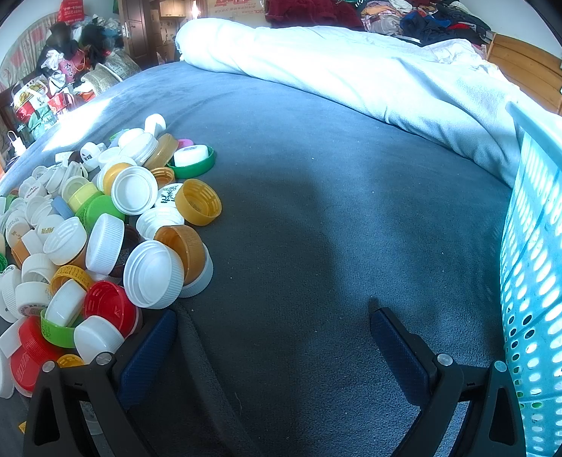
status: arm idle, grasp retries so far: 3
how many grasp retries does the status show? It shows 3 grasp retries.
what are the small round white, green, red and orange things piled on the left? They're plastic bottle caps.
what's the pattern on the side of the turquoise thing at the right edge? rows of small holes
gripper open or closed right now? The gripper is open.
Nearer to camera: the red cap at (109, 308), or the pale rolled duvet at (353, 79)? the red cap
